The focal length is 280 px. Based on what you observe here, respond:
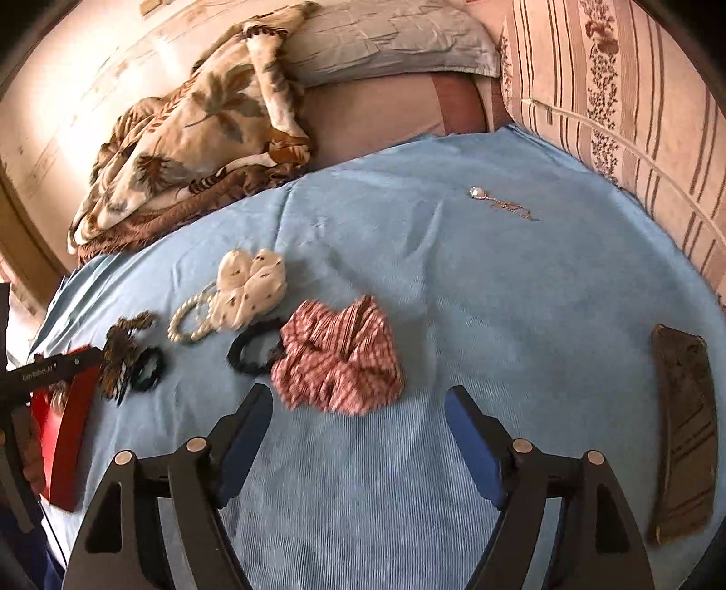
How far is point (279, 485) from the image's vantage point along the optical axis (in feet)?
0.473

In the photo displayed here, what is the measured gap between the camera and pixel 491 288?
197 millimetres

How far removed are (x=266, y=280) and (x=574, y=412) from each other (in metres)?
0.243

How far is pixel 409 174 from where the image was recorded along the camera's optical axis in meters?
0.343

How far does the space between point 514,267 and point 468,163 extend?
0.221 metres

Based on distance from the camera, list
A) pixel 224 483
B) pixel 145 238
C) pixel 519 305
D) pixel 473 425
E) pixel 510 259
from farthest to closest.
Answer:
pixel 145 238 > pixel 510 259 > pixel 519 305 > pixel 473 425 > pixel 224 483

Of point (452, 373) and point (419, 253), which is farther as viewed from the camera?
point (419, 253)

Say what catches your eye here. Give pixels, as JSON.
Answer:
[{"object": "tray", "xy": [68, 436]}, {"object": "black bar", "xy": [46, 370]}]

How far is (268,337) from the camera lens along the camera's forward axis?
226mm

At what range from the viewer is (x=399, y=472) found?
0.444 ft

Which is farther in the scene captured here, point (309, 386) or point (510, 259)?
point (510, 259)

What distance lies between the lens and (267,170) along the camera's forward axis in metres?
0.442

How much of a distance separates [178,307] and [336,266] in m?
0.205

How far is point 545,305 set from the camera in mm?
174

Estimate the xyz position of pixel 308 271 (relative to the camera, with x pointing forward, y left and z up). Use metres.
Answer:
(0.264, 0.047, 0.041)

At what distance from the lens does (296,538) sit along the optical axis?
12.0 cm

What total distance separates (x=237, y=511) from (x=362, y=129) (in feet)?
1.822

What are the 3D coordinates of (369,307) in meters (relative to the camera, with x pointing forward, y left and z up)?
(0.177, -0.007, 0.004)
